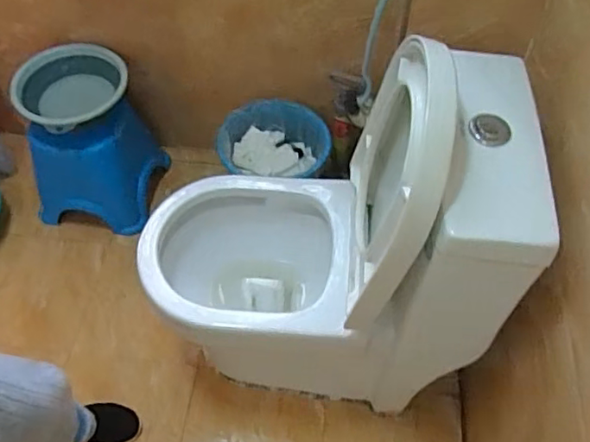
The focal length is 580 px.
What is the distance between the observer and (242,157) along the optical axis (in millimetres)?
1460

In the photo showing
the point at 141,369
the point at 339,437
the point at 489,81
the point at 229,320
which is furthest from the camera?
the point at 141,369

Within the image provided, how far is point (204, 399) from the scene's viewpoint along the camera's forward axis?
1.329 meters

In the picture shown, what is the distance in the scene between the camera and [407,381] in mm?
1154

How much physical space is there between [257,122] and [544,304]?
2.807ft

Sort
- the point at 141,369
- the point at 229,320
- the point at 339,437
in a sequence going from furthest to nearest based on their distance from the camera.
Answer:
the point at 141,369 → the point at 339,437 → the point at 229,320

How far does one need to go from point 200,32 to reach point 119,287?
0.692 meters

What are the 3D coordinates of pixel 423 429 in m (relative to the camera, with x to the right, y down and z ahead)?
(0.284, 0.461, 1.279)

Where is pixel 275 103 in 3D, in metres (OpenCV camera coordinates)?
(-0.049, -0.303, 1.501)

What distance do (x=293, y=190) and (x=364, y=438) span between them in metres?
0.559

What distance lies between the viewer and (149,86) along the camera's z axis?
1588 mm

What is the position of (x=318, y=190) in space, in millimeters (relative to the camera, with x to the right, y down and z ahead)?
(47, -62, 1180)

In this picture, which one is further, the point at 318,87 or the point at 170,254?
the point at 318,87

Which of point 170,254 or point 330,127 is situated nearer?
point 170,254

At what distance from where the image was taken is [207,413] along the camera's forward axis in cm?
131.2

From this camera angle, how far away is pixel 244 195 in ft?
3.847

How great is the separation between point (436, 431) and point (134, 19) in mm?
1198

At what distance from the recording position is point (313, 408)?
129.9 cm

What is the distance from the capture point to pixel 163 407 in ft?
4.340

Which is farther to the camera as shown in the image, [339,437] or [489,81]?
[339,437]

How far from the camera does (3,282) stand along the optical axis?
1.494 meters

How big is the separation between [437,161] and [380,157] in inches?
7.19

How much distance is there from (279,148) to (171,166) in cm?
38.8
